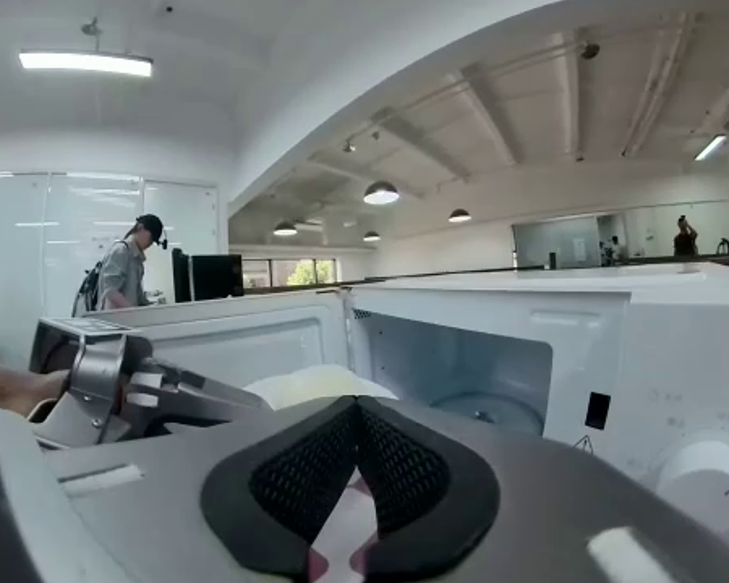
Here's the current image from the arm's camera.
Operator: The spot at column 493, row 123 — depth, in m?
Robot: 3.401 m from the camera.
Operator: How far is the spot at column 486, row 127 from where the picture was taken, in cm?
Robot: 353.4 cm, roughly.
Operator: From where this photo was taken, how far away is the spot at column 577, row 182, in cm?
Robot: I'd say 372.5 cm.
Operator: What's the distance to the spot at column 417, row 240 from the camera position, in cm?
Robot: About 588.6 cm from the camera.
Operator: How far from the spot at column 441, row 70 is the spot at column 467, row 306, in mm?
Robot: I'd say 1552 mm.
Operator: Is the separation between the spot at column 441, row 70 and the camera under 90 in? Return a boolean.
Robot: true
